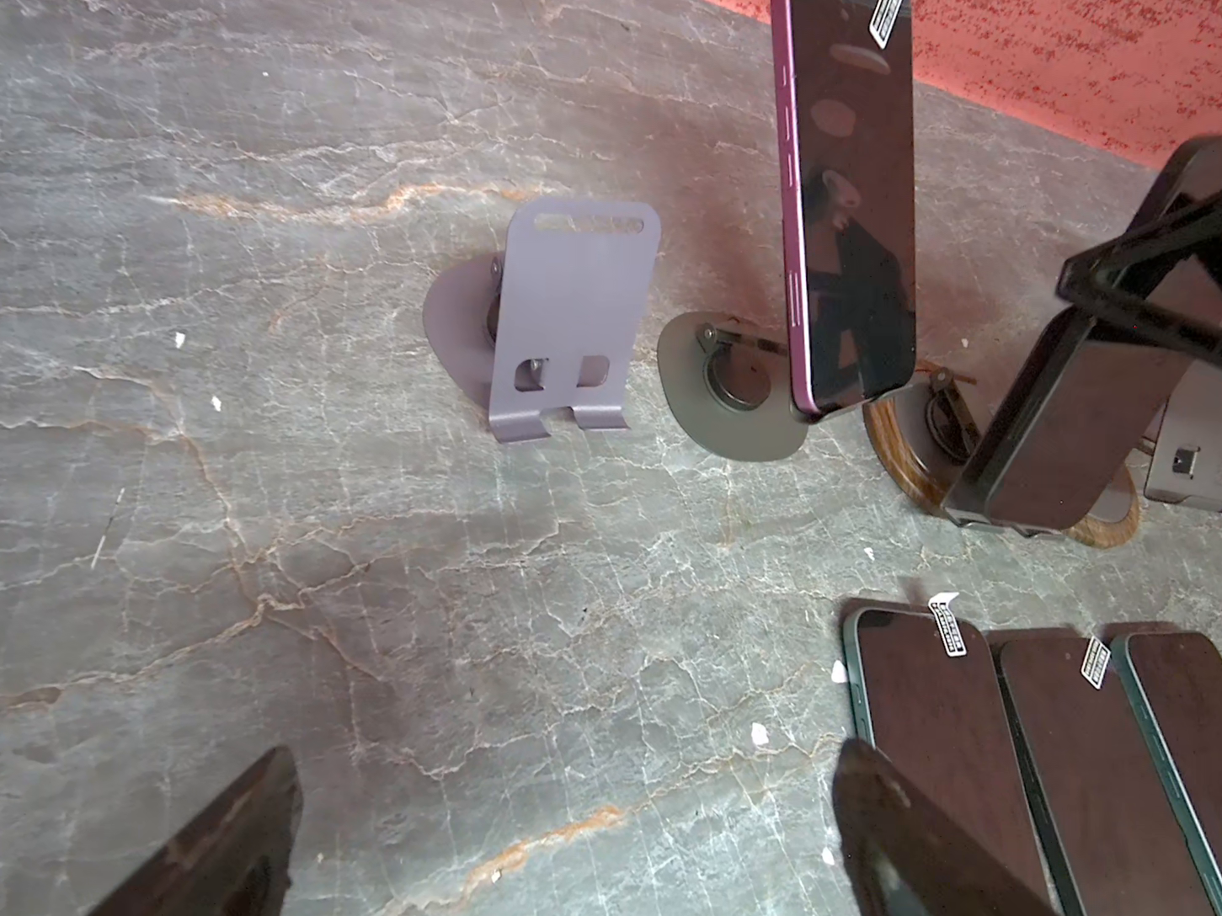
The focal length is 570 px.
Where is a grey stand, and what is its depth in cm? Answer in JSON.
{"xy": [530, 316], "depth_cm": 20.4}
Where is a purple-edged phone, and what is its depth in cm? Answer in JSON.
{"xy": [839, 10], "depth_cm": 19.9}
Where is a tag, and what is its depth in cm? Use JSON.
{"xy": [940, 599], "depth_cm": 25.5}
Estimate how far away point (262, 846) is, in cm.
8.3
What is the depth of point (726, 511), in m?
0.255
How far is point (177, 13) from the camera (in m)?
0.280
